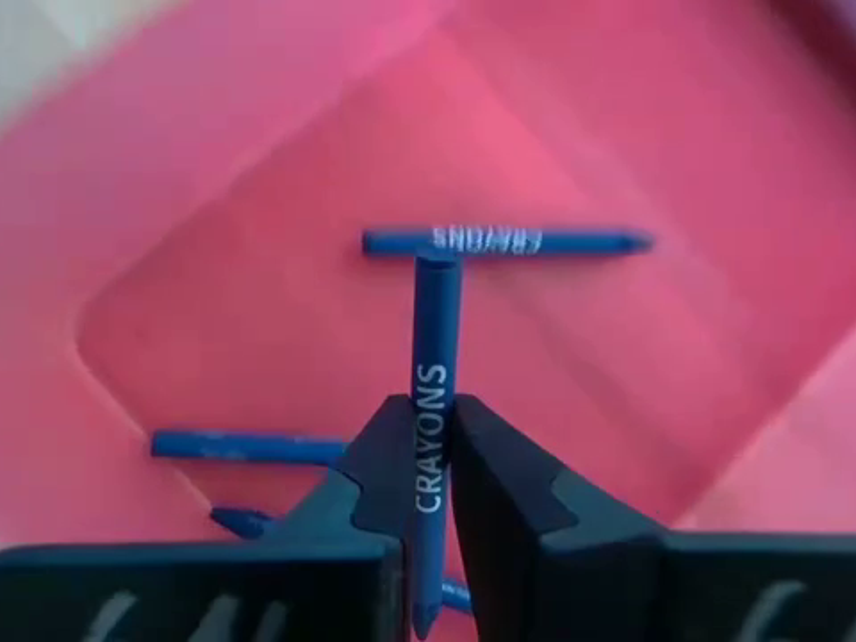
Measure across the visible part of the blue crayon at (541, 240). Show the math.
Real size ≈ 9.2 cm
Endpoints: (362, 240), (651, 240)
Apparent size = 651 − 362 = 289 px
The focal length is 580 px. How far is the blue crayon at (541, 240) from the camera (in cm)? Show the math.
Distance = focal length × real size ÷ apparent size = 580 × 9.2 ÷ 289 = 18.5 cm
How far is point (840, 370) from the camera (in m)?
0.193
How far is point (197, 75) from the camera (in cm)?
17.1
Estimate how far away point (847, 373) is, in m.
0.194
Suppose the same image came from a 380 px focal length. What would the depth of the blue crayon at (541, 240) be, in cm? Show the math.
Distance = focal length × real size ÷ apparent size = 380 × 9.2 ÷ 289 = 12.1 cm
